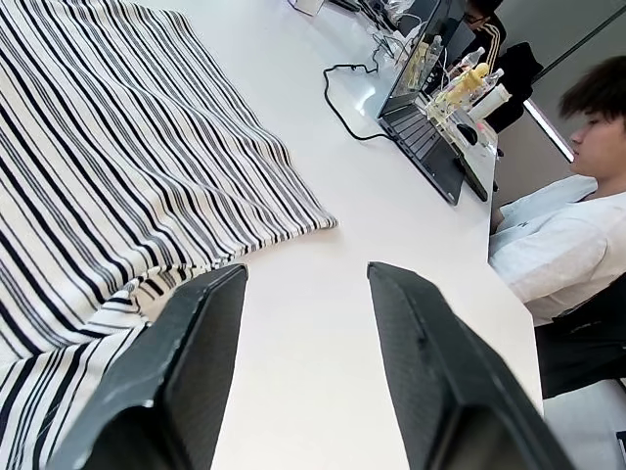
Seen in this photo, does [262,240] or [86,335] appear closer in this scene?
[86,335]

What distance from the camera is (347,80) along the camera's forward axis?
612 millimetres

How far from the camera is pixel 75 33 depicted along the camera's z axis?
0.259m

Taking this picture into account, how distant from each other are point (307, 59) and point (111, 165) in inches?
17.99

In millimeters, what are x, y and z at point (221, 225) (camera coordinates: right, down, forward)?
(-75, -22, 247)

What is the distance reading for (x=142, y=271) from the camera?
0.191 metres

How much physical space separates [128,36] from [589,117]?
0.904 m

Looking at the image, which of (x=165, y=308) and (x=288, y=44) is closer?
(x=165, y=308)

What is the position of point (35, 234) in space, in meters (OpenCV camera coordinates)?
(-0.156, -0.010, 0.168)

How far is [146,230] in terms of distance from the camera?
8.11 inches

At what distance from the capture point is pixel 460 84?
818 millimetres

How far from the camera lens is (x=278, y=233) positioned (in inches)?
11.13

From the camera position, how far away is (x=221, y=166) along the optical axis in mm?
281

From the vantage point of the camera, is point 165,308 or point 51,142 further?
point 51,142

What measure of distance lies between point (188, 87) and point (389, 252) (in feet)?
0.978

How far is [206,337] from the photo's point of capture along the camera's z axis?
0.068 meters

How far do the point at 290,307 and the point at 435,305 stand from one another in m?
0.190

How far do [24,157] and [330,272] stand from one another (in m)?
0.242

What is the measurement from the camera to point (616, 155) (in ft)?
2.106

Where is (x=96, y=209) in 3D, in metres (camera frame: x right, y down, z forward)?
(-0.140, -0.028, 0.194)

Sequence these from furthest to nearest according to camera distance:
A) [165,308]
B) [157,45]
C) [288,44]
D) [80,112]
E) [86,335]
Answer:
[288,44], [157,45], [80,112], [86,335], [165,308]

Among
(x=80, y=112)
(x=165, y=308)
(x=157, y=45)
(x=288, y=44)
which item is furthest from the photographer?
(x=288, y=44)

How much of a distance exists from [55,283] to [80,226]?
3.9 cm
